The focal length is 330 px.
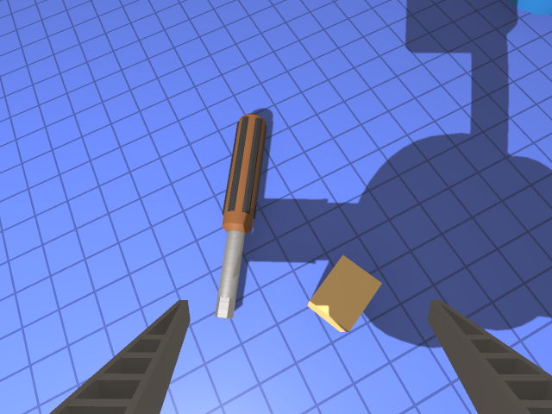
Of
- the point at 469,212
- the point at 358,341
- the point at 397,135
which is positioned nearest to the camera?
the point at 358,341

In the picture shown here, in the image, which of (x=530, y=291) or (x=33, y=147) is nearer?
(x=530, y=291)

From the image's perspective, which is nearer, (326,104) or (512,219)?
(512,219)

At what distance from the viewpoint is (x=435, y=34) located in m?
0.238

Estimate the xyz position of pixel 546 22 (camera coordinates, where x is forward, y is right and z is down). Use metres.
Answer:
(0.236, 0.193, -0.131)

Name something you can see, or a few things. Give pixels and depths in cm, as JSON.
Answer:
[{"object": "block", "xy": [344, 295], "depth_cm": 14.7}, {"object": "screwdriver", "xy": [240, 204], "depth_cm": 18.1}]

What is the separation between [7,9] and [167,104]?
0.180 meters

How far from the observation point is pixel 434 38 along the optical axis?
23.7cm

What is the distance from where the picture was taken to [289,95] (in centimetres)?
22.7

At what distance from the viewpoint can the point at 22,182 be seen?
0.705 feet

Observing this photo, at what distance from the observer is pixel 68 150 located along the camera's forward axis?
222 millimetres

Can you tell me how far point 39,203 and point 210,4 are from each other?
0.635 feet

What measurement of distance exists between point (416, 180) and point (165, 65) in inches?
7.59

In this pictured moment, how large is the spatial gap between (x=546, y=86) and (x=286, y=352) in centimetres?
23.5

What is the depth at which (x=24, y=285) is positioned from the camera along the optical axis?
0.625 ft

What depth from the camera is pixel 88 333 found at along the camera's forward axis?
17.9 cm

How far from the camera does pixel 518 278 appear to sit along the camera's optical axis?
176 millimetres

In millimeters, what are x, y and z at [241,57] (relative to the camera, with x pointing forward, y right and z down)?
(241, -25, -109)
